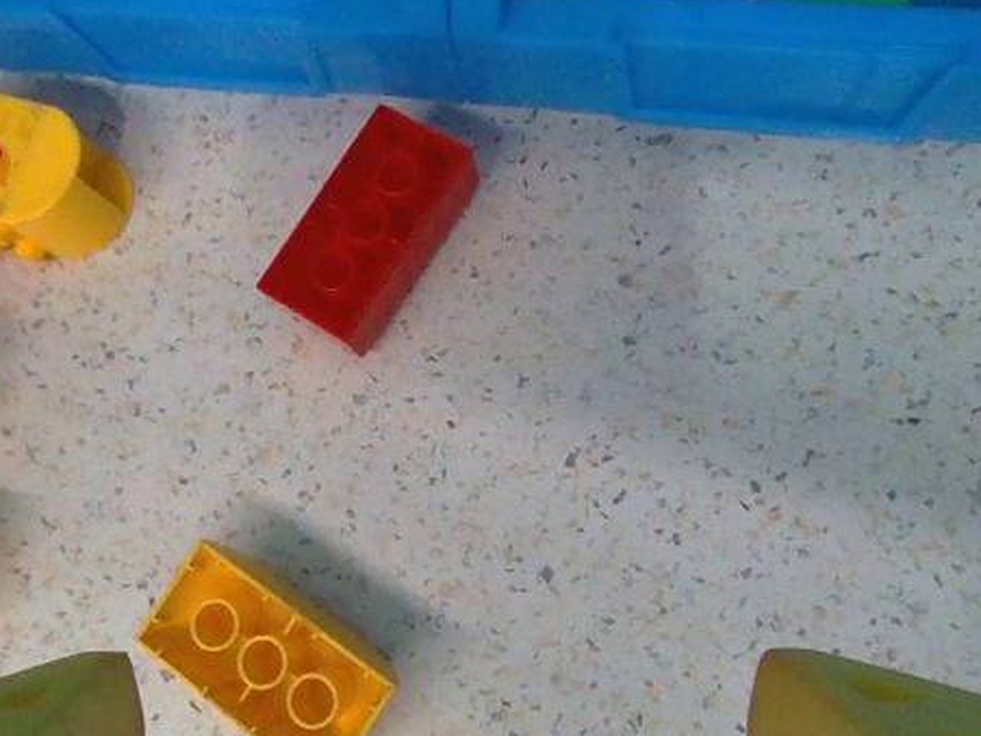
If the photo is rotated 90 degrees clockwise, which ends up farther right: the yellow brick located at (261, 652) or the red lego located at (396, 196)?
The red lego.
When handing tools across in bottom-to-top image order, which of the red lego located at (396, 196) or the yellow brick located at (261, 652) passes over last?
The red lego.
